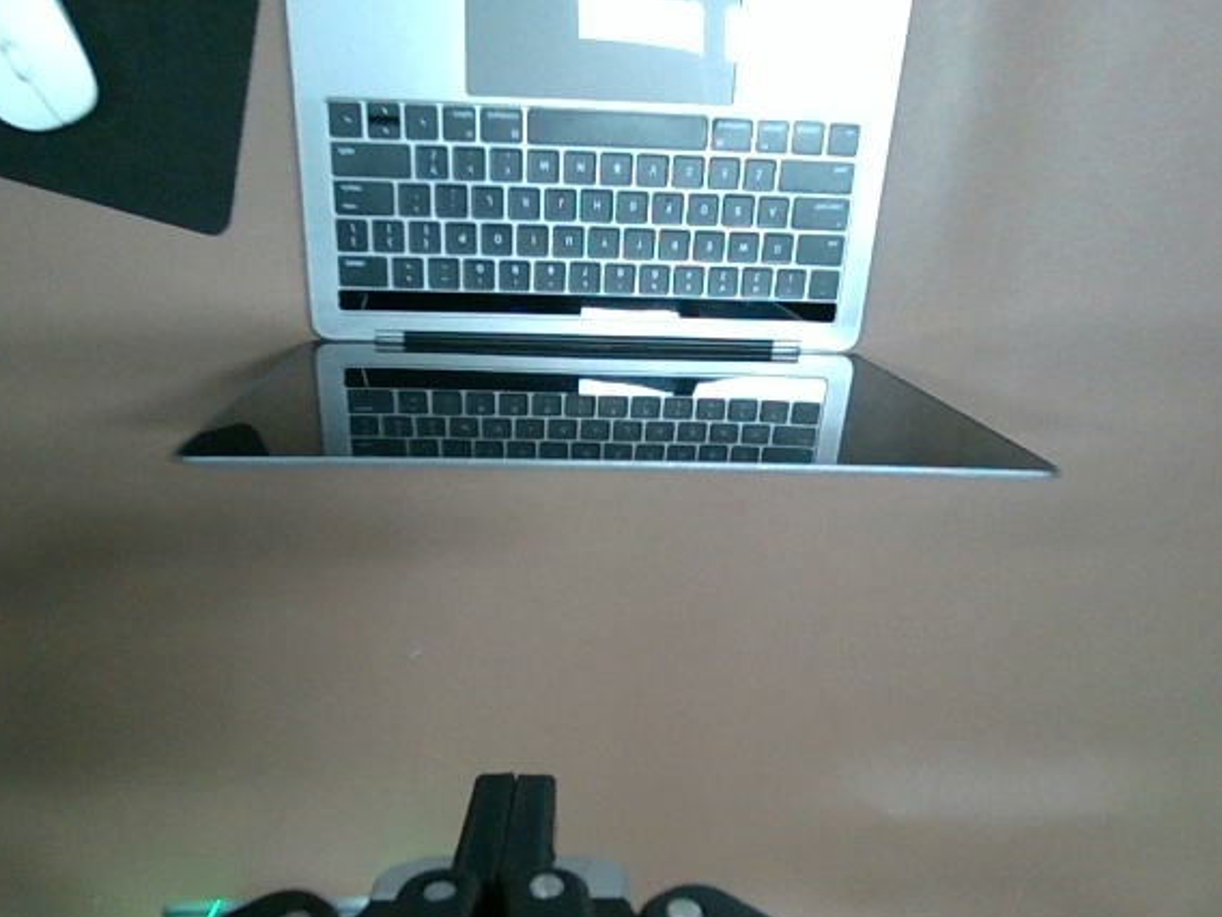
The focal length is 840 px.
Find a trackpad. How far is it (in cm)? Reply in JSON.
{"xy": [588, 41], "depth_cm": 40.8}
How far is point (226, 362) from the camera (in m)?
0.460
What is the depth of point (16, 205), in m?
0.425
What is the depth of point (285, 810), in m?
0.576
